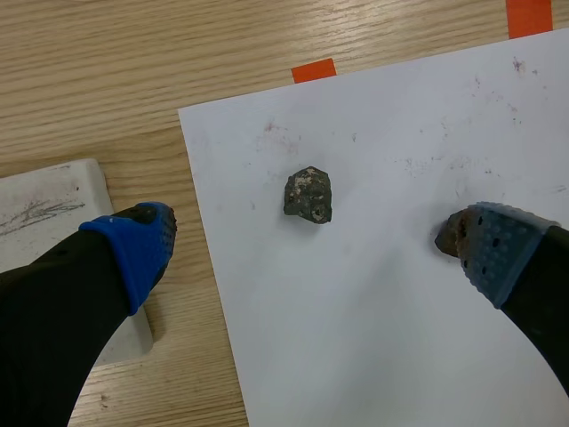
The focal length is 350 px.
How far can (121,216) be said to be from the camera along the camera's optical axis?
9.5 centimetres

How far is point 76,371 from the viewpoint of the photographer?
74 mm

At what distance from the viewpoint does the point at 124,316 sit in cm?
9.3

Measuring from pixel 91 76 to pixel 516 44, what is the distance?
201mm

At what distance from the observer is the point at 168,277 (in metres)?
0.179

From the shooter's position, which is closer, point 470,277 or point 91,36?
point 470,277

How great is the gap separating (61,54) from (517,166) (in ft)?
0.742

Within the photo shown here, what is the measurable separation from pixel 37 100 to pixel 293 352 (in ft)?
0.590

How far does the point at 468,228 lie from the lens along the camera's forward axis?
0.105m

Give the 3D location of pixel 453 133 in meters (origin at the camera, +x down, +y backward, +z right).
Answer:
(-0.041, -0.167, 0.080)

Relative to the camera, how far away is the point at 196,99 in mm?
167

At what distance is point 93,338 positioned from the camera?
0.262 feet

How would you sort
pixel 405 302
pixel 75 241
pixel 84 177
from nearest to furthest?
1. pixel 75 241
2. pixel 84 177
3. pixel 405 302

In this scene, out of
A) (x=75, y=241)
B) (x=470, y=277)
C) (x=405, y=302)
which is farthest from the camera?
(x=405, y=302)

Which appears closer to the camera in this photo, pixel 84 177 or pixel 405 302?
pixel 84 177

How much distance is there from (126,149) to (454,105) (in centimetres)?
16.0

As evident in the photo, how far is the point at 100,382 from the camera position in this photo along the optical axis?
18.8cm

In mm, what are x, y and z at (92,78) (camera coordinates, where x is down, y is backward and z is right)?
(-68, -166, -94)

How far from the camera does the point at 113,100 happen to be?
168mm

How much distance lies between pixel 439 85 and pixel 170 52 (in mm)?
128

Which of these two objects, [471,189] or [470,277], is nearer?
[470,277]

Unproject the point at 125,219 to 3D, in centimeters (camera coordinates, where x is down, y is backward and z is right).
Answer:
(0.0, -9.1, -4.2)

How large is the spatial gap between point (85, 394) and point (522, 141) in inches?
10.29
